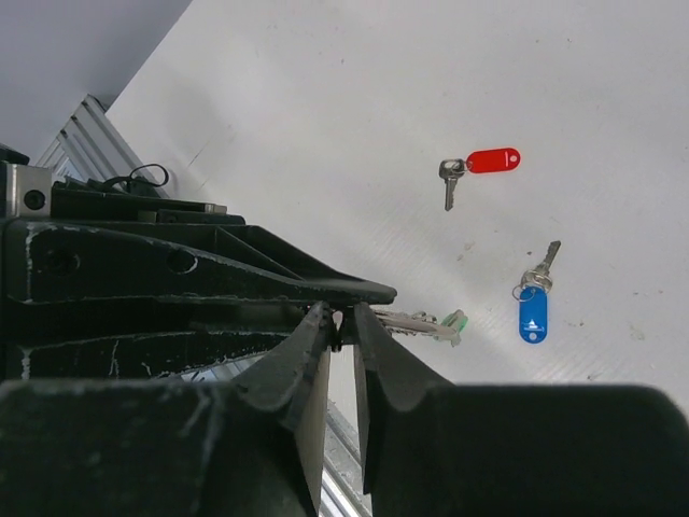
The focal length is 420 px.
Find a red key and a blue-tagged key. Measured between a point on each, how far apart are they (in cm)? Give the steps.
Red key: pixel (491, 161), depth ≈ 39.8 cm
Blue-tagged key: pixel (536, 282), depth ≈ 36.2 cm
Gap across the image ≈ 11.7 cm
Depth gap = 39.8 - 36.2 = 3.6 cm
Straight-line distance = √(gap across the image² + depth gap²) = √(11.7² + 3.6²) = 12.2 cm
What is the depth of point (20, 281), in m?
0.11
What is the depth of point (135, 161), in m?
0.59
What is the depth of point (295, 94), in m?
0.51
